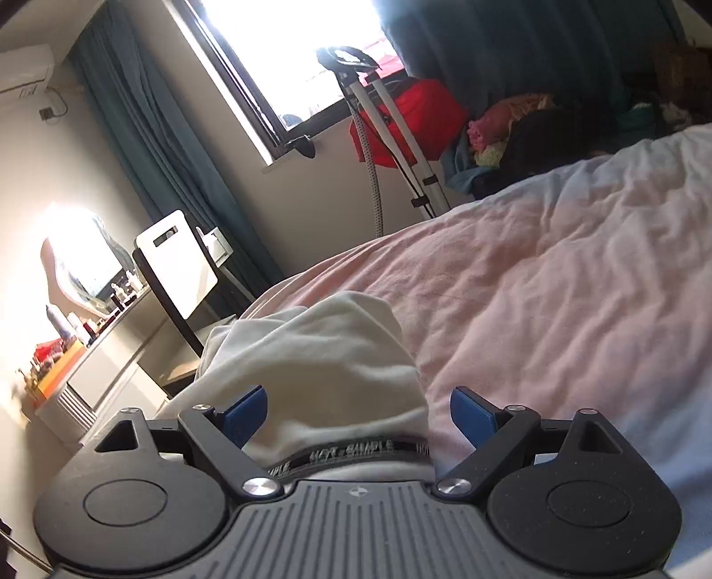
Can you tell how far the point at <223, 222> is from the camera?
(A) 36.6 cm
(B) 17.6 cm
(C) 159.2 cm
(D) 76.4 cm
Answer:
(C) 159.2 cm
Ranking the point at <542, 71> and the point at <426, 327> by distance from the camera, which comes out farther?
(A) the point at <542, 71>
(B) the point at <426, 327>
Answer:
(A) the point at <542, 71>
Who is nearer to the camera, the point at <284, 256> or the point at <427, 104>?
(A) the point at <284, 256>
(B) the point at <427, 104>
Answer:
(B) the point at <427, 104>
Estimate how far from the lens the point at <416, 233> is.
(A) 115.8 cm
(B) 82.0 cm
(C) 41.1 cm
(D) 58.0 cm
Answer:
(C) 41.1 cm
For this image, determine the depth of the point at <461, 197>.
(A) 75.9 cm
(B) 45.2 cm
(C) 26.9 cm
(D) 127.5 cm
Answer:
(D) 127.5 cm
